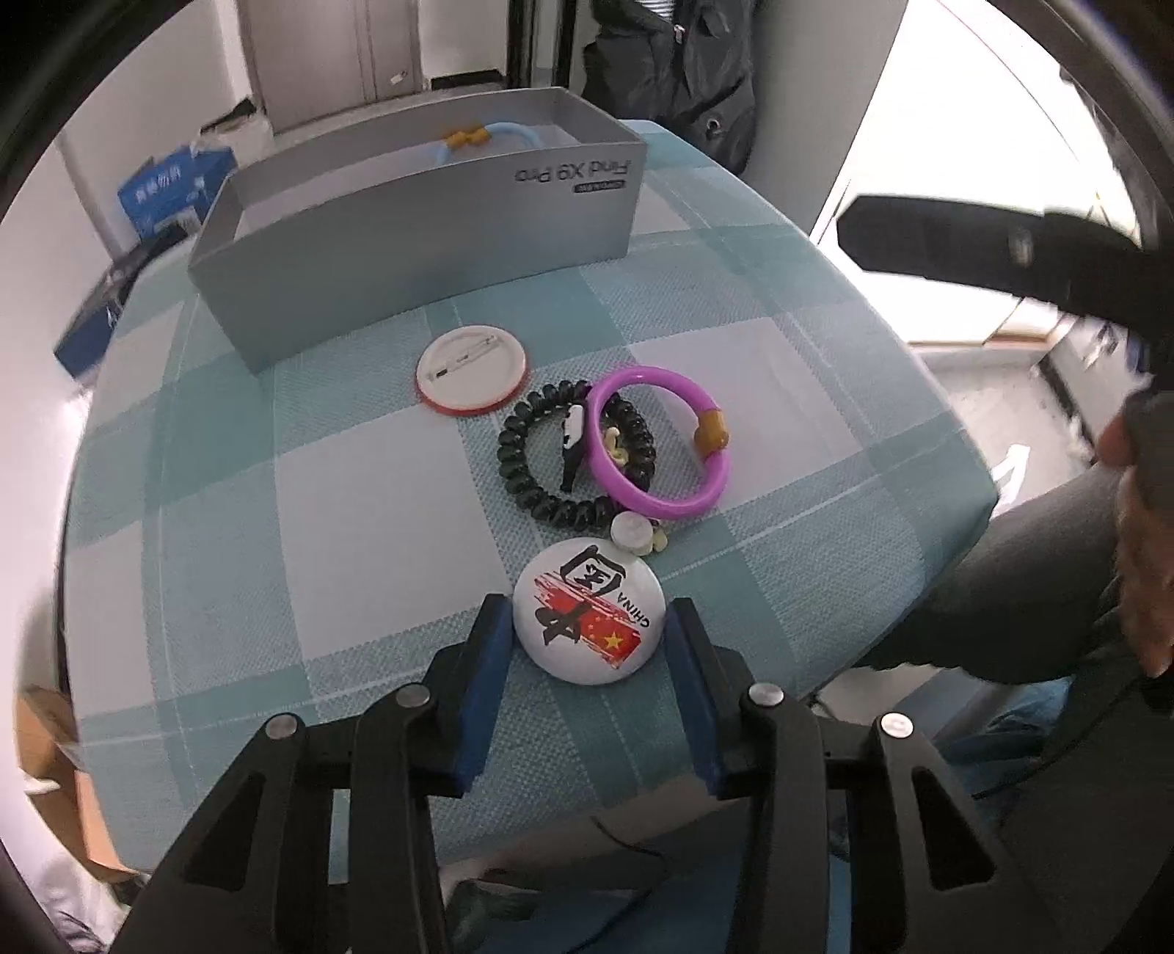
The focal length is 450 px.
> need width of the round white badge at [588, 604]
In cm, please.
Probably around 4.2cm.
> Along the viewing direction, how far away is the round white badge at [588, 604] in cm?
It's roughly 12.0cm from the lens.
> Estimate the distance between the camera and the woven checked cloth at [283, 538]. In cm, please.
Roughly 12.6cm from the viewpoint.
